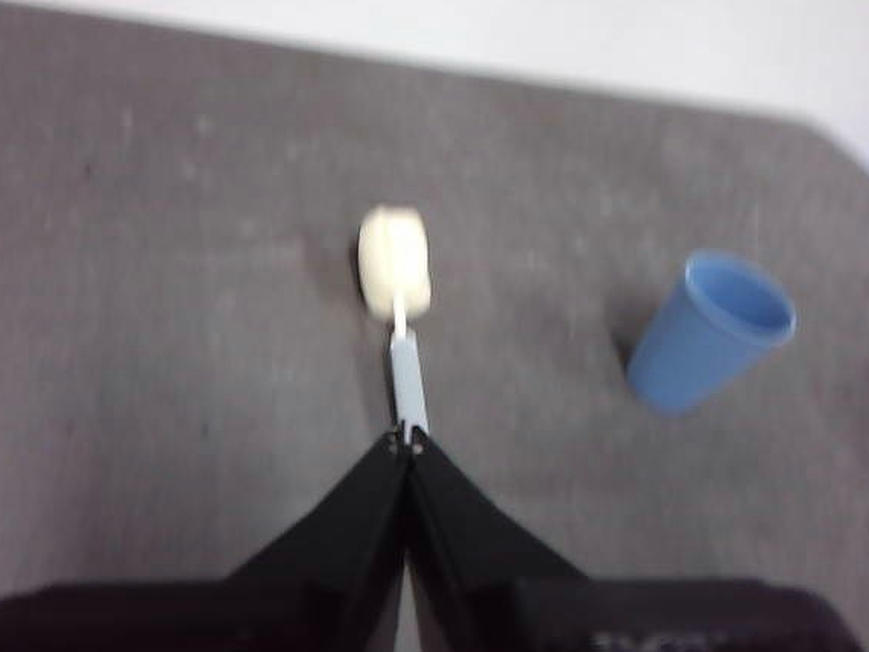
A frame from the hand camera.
If x were measured leftward from the right edge, which of the cup and the image centre would have the higher x, the object or the centre? the centre
Which way, left or right, should you tell someone standing behind the camera and facing the same way to turn so the cup is straight ahead? right
